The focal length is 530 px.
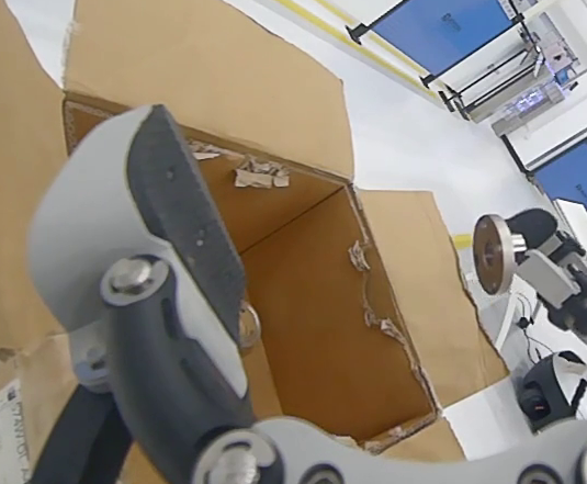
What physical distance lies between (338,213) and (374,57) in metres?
3.62

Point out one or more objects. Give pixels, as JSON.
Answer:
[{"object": "box", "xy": [330, 301]}]

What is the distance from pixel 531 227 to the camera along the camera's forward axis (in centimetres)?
37.4

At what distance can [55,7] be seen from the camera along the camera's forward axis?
155.2 cm

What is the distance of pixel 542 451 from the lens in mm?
62

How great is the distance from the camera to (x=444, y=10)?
3.71 m

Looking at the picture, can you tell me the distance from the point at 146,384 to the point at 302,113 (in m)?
0.44

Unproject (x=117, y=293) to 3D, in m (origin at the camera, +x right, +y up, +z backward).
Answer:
(-0.024, -0.007, -0.085)

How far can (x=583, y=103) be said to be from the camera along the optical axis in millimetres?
5345

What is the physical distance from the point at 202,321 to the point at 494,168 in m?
5.61

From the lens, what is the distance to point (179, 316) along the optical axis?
85 millimetres

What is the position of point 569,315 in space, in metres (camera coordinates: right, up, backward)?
(0.189, -0.056, -0.349)

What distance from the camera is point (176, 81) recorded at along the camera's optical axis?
37.1 cm

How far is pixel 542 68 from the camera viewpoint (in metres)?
5.26

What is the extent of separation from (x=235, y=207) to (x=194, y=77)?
0.420 ft
